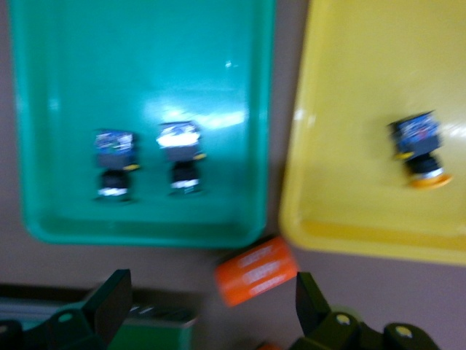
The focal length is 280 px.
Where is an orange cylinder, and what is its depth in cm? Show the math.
Pixel: (256, 270)
Edge pixels: (219, 289), (291, 253)
Size in the image = sqrt((291 - 219)^2 + (289 - 253)^2) = 80 px
Actual size: about 8.5 cm
Distance from the camera = focal length * actual size / size in the image = 280 * 8.5 / 80 = 29.8 cm
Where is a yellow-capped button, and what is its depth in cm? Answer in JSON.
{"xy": [418, 146], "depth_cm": 28.9}
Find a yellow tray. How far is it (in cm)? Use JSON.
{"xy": [363, 102], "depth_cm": 30.8}
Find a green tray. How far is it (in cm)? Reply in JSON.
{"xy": [145, 58], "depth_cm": 29.8}
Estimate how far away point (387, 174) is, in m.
0.32
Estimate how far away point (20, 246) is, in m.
0.32
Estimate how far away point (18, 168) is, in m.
0.31
